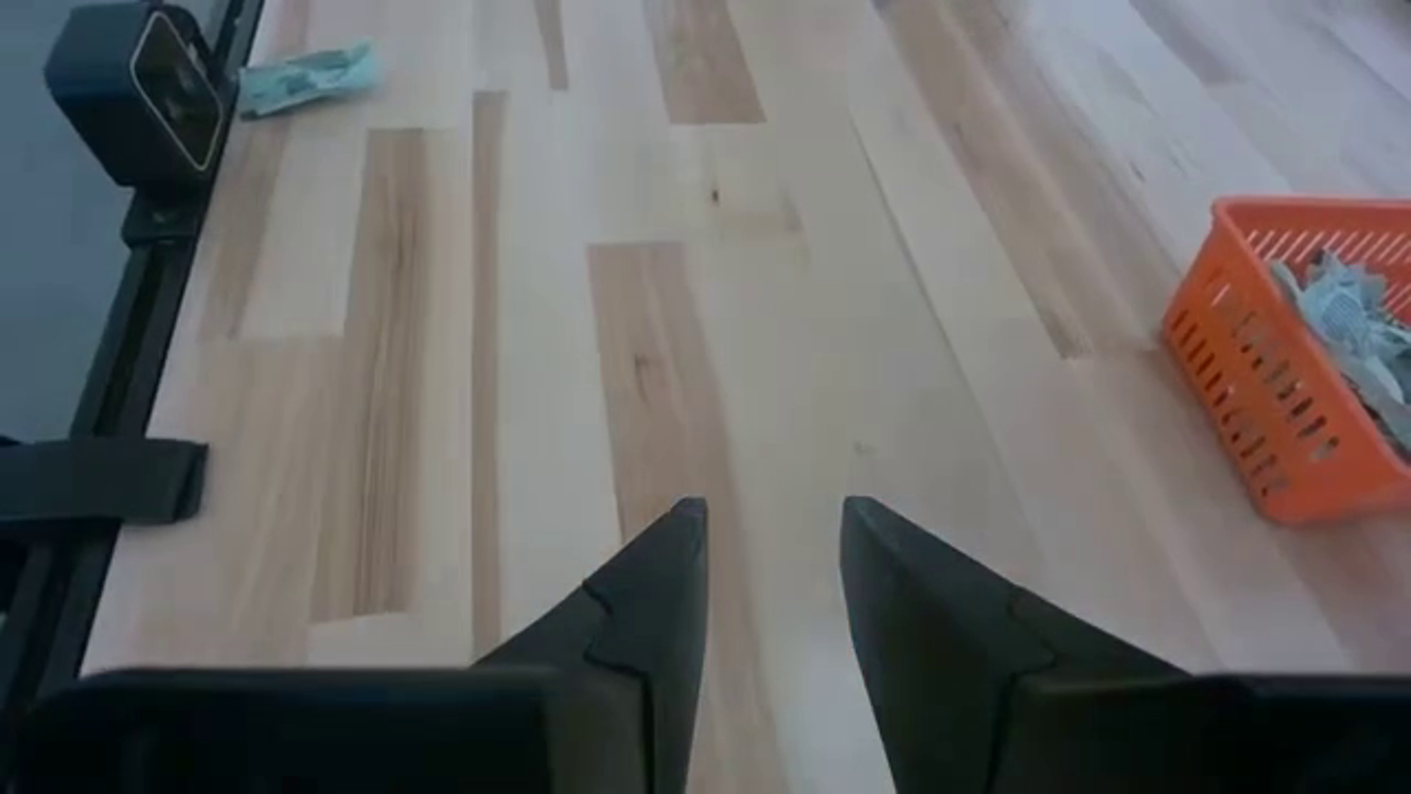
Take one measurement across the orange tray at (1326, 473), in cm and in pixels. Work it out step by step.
Actual size ≈ 11.5 cm
Edge pixels: (1286, 199), (1286, 521)
Size in pixels = 521 − 199 = 322 px
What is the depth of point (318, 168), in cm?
29.2
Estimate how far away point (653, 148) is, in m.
0.32
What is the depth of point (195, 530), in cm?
20.8
